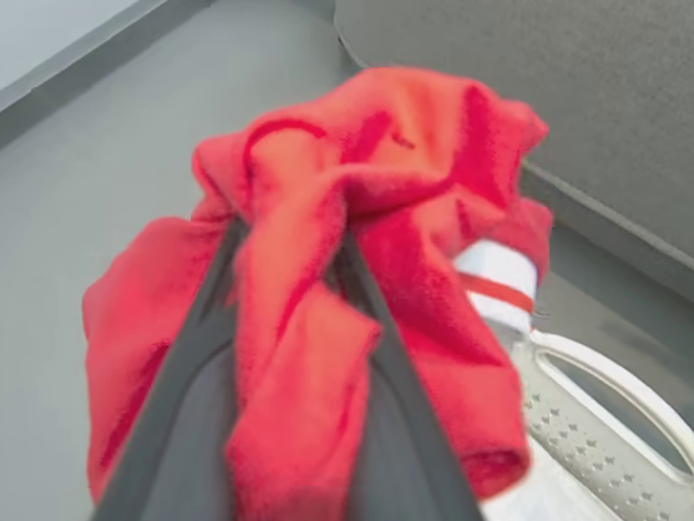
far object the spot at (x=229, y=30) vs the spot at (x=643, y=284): the spot at (x=229, y=30)
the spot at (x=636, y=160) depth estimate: 398 mm
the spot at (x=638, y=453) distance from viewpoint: 362 mm
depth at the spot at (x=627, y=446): 364 mm
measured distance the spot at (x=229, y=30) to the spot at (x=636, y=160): 465 mm
